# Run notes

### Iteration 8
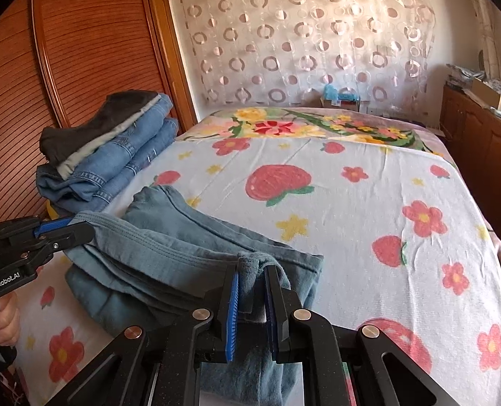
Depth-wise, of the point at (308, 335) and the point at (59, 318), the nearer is the point at (308, 335).
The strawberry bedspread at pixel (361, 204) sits 21.5 centimeters from the camera.
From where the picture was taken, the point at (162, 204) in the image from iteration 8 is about 23.7 centimeters away.

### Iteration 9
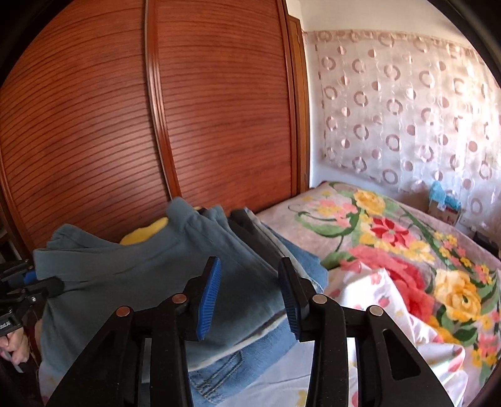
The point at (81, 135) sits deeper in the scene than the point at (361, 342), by 31.5 centimeters.
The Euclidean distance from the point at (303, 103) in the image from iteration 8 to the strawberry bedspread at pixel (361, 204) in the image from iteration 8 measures 167.7 centimeters.
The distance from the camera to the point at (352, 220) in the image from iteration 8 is 20.1 centimeters.
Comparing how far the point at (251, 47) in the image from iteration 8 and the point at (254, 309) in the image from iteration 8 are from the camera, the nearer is the point at (254, 309) in the image from iteration 8.
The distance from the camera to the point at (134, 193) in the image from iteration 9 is 54.9 centimeters.
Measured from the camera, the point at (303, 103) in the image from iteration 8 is 166.5 centimeters away.
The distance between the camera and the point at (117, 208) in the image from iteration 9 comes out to 52.1 centimeters.
